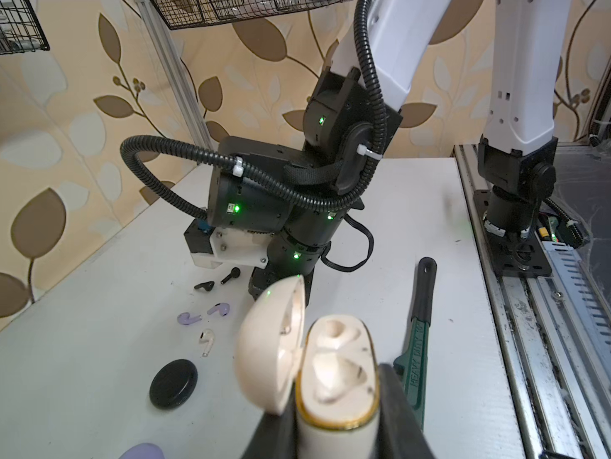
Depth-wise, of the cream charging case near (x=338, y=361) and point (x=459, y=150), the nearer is the cream charging case near (x=338, y=361).
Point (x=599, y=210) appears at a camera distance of 15.6 inches.
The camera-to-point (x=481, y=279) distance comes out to 14.2 inches.
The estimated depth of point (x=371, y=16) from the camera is 7.8 inches.
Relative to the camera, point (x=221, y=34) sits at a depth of 27.6 inches.
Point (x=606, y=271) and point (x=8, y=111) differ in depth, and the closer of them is point (x=606, y=271).
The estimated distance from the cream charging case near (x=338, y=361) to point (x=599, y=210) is 22.6 inches.
